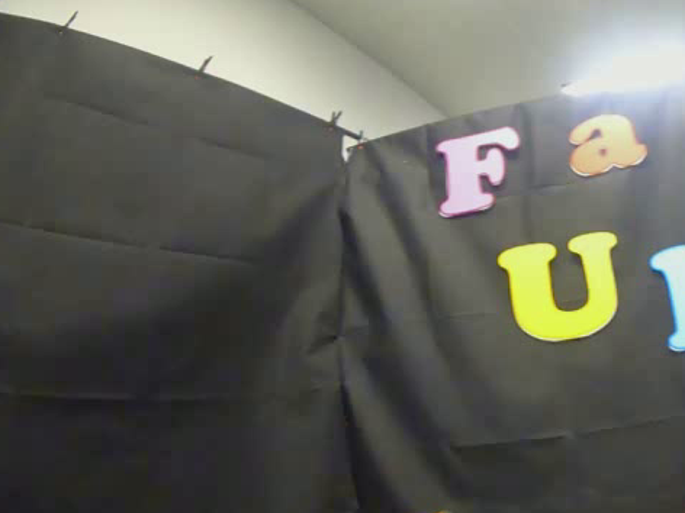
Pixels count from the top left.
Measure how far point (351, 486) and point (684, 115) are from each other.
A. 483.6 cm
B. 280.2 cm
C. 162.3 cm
C. 162.3 cm
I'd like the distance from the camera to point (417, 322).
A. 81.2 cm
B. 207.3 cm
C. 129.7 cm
C. 129.7 cm
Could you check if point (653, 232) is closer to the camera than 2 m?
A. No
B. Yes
B. Yes
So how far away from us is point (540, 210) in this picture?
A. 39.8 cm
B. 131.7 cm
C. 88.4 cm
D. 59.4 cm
B. 131.7 cm
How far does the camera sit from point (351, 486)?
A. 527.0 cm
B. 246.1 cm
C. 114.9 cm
C. 114.9 cm
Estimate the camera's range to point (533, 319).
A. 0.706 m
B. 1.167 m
B. 1.167 m
